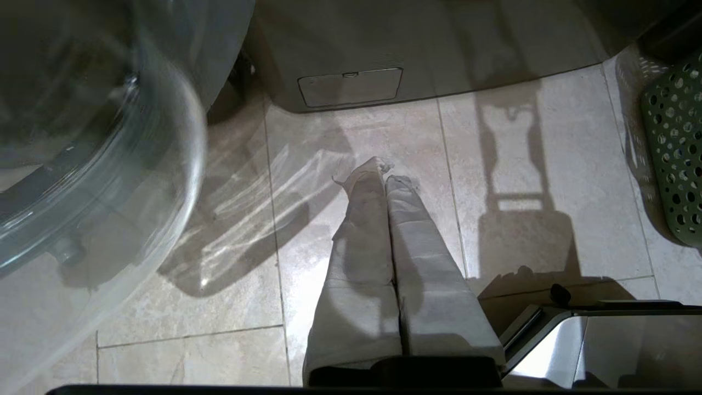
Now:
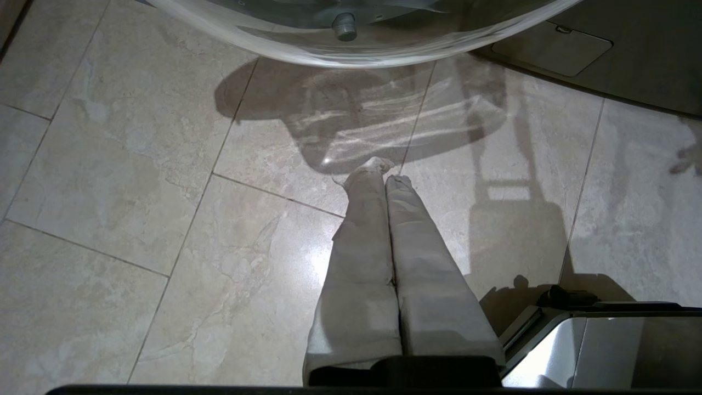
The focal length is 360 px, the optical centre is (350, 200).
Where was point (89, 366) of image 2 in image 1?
out of view
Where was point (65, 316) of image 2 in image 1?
out of view
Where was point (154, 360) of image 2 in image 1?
out of view
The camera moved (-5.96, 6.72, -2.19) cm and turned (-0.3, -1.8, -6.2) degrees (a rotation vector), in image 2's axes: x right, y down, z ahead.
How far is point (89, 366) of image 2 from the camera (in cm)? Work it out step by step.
In image 1: out of view, so can't triangulate
Estimated depth ≈ 58.7 cm
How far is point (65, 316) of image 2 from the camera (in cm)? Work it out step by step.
In image 1: out of view, so can't triangulate
Estimated depth ≈ 60.0 cm
